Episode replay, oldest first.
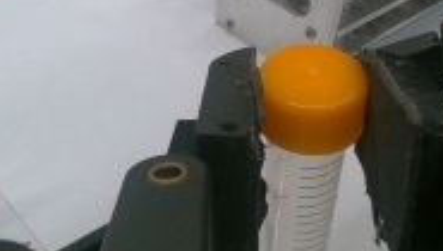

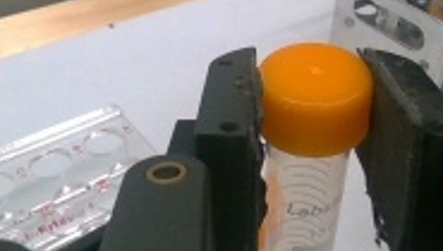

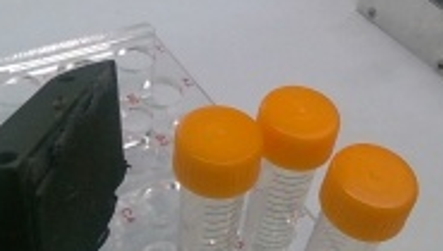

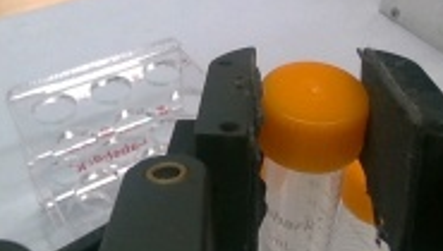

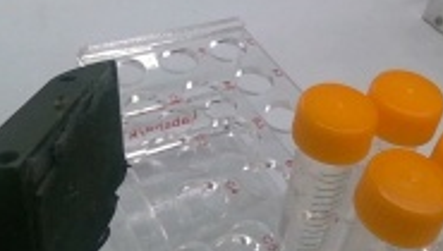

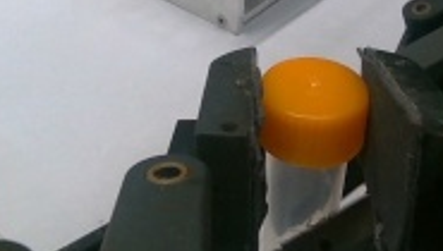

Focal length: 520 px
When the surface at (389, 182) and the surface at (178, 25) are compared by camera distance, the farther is the surface at (178, 25).
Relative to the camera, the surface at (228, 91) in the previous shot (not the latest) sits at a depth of 213 millimeters.
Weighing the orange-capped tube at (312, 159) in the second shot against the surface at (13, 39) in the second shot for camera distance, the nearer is the orange-capped tube at (312, 159) in the second shot.
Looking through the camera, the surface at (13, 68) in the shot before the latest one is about 317 millimeters away.
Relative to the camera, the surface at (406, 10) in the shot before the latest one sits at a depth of 414 millimeters.
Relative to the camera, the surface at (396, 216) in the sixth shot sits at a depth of 81 millimeters.
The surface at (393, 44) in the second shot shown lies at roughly 358 millimeters from the camera.
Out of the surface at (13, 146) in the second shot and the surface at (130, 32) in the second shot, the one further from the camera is the surface at (130, 32) in the second shot.
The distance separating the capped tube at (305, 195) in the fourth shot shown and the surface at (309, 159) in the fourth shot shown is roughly 8 millimeters.
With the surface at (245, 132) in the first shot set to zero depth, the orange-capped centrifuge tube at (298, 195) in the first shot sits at 23 millimeters.
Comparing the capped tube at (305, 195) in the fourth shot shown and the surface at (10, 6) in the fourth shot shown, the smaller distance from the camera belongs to the capped tube at (305, 195) in the fourth shot shown.
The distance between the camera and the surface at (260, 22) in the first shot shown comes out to 352 millimeters.
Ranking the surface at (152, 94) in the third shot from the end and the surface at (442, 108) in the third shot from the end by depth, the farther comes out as the surface at (152, 94) in the third shot from the end.
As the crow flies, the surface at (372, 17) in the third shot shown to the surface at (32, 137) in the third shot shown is 359 millimeters.
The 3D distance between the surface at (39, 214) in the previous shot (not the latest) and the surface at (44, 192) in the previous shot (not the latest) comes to 3 millimeters.
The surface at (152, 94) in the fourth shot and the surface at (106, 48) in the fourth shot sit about 156 millimeters from each other.
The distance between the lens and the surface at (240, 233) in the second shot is 81 millimeters.
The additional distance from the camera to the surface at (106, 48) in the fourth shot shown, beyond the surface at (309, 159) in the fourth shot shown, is 263 millimeters.
